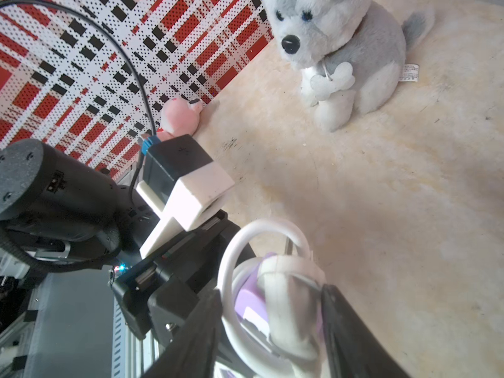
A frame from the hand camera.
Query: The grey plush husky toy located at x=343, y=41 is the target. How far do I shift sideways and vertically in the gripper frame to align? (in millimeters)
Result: Right 80 mm and up 117 mm
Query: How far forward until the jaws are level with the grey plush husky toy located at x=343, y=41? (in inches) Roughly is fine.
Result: 8 in
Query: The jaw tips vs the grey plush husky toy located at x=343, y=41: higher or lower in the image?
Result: Lower
